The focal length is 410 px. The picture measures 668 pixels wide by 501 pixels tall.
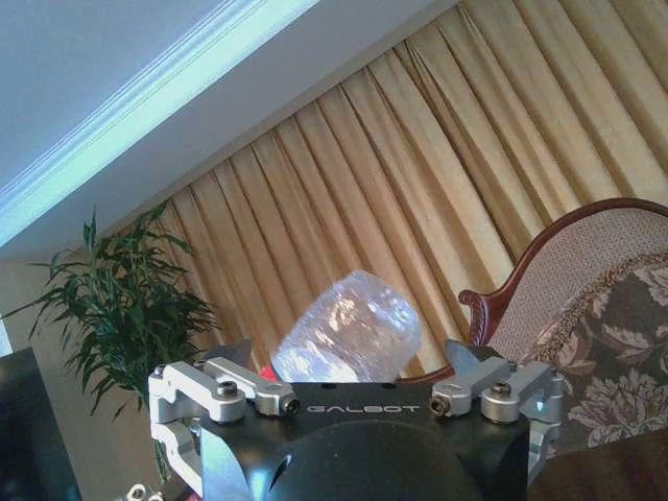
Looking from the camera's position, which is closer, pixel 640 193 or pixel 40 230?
pixel 640 193

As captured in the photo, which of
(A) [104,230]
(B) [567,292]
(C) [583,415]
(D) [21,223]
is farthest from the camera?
(A) [104,230]

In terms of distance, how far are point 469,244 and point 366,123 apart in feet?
2.986

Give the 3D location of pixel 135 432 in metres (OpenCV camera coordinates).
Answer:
(-1.318, 1.223, 2.736)

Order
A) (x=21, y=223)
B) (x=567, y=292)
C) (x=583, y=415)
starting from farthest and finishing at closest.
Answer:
(x=21, y=223), (x=567, y=292), (x=583, y=415)

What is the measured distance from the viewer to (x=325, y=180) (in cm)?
248.3

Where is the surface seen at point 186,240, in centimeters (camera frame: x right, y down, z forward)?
(-100.1, -8.0, 284.2)

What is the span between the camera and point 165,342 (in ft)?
6.594

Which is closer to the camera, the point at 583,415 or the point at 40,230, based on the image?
the point at 583,415

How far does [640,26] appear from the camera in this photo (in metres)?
1.946

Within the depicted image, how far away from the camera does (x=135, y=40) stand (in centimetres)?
175.7

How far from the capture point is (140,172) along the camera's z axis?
2293mm

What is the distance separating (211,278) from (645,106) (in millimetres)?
2609

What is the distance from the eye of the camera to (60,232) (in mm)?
2505

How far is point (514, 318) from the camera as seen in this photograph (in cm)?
160.0

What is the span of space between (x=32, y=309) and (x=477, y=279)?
2.652 m

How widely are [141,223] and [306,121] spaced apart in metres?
1.141

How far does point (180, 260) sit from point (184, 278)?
5.10 inches

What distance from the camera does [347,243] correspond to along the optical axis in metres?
2.435

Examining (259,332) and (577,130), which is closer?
(577,130)

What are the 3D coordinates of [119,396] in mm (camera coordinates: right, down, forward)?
(-1430, 980, 2751)

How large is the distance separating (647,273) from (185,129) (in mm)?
2039

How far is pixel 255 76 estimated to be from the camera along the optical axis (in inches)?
76.14
